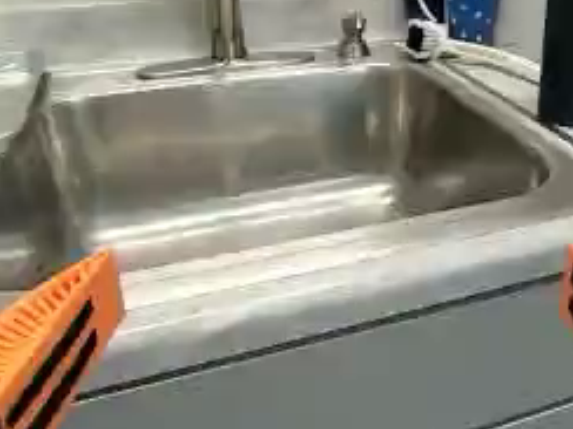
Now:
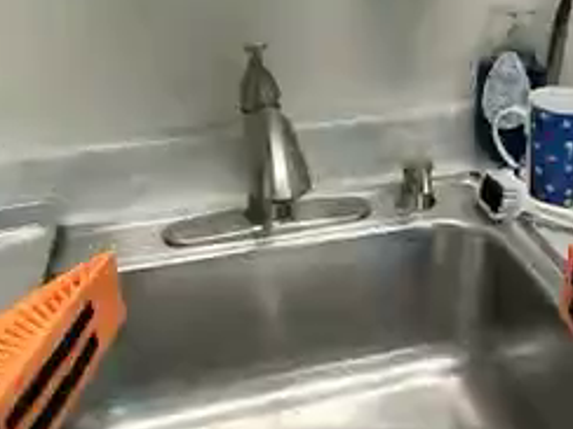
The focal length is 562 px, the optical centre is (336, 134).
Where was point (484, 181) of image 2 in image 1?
[410, 30]
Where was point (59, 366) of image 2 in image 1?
on the gripper
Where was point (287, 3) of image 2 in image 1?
out of view
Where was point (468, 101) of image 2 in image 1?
out of view
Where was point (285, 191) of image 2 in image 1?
out of view
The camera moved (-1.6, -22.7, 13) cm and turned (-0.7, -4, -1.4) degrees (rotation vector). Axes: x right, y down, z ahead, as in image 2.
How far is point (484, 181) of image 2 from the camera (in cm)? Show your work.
In image 1: (410, 30)
Lens distortion: small
With the camera's turn undone = (410, 30) rotated by (0.7, 4, 1.4) degrees = (453, 24)
Parallax in y = 24 − 181 = -157 px
Pixels from centre = 24 − 134 = -110 px
Depth = (focal length × move down − pixels from centre × move ahead) ÷ parallax = (562 × (-22.7) − (-110) × 13) ÷ (-157) = (-12757.4 − (-1430)) ÷ (-157) = -11327.4 ÷ (-157) = 72.1 cm
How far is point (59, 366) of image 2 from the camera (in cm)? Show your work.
In image 1: it moves with the camera, so can't triangulate
Depth by eye ≈ 14.4 cm
